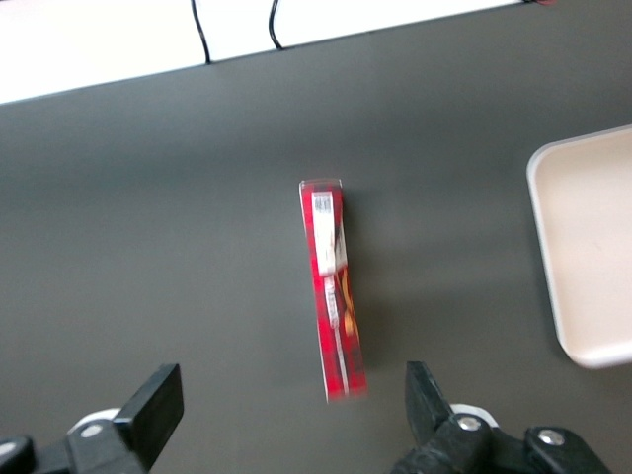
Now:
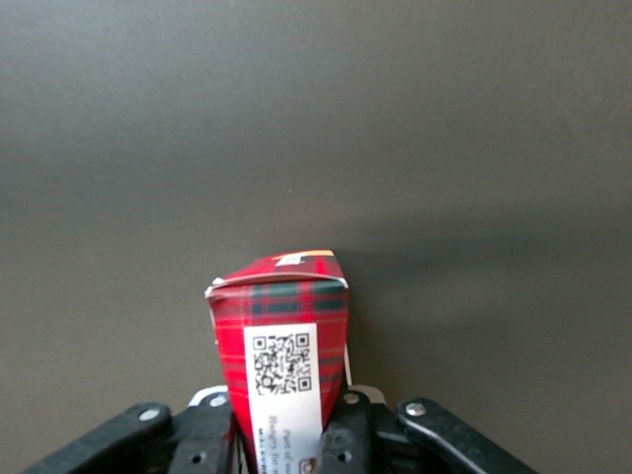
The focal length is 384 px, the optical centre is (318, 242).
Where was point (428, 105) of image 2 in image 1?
[367, 116]
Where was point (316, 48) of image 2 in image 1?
[316, 93]
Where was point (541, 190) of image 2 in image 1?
[418, 152]
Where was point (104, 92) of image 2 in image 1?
[220, 115]
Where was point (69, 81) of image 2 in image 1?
[204, 111]
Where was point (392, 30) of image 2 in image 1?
[350, 83]
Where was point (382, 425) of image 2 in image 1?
on the gripper
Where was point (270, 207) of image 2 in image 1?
[298, 165]
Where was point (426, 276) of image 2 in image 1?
[369, 192]
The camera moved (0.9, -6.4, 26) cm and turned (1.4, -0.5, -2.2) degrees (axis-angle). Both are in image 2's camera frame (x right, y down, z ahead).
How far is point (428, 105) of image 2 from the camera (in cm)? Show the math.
In image 1: (367, 116)
Lens distortion: small
Without the rotation = (367, 116) rotated by (-1.4, 0.5, 2.2) degrees = (375, 128)
Disparity in x = 375 − 428 = -53 px
Pixels from centre = 375 − 318 = 57 px
Depth = (focal length × move right − pixels from centre × move ahead) ÷ disparity = (384 × 0.9 − 57 × 26) ÷ (-53) = (345.6 − 1482) ÷ (-53) = -1136.4 ÷ (-53) = 21.4 cm
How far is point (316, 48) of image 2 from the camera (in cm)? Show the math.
In image 1: (316, 93)
Lens distortion: small
Without the rotation = (316, 93) rotated by (-1.4, 0.5, 2.2) degrees = (325, 104)
Disparity in y = 104 − 48 = 56 px
Pixels from centre = 104 − 242 = -138 px
Depth = (focal length × move down − pixels from centre × move ahead) ÷ disparity = (384 × (-6.4) − (-138) × 26) ÷ 56 = (-2457.6 − (-3588)) ÷ 56 = 1130.4 ÷ 56 = 20.2 cm
